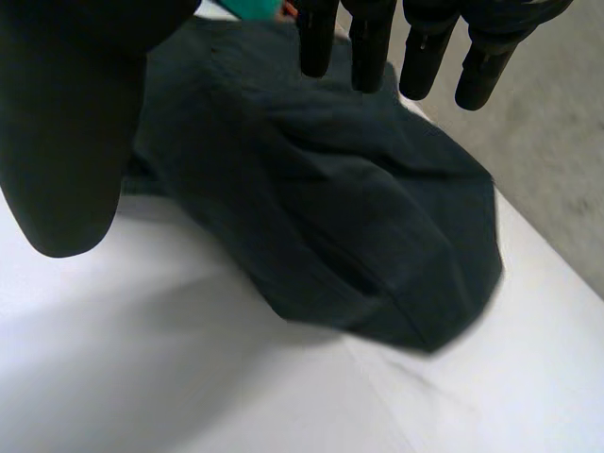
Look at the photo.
Checking: how far is the spot at <97, 373> from the spot at <377, 365>, in cm? Answer: 15.8
In this image, is the spot at <444, 392> over 10 centimetres away from the camera? Answer: Yes
Which of the two, the spot at <528, 152> or the spot at <377, 365>, is further from the camera? Answer: spot at <528, 152>
I want to know how far the spot at <578, 416> is from the camera. Measure in cm. Answer: 31.5
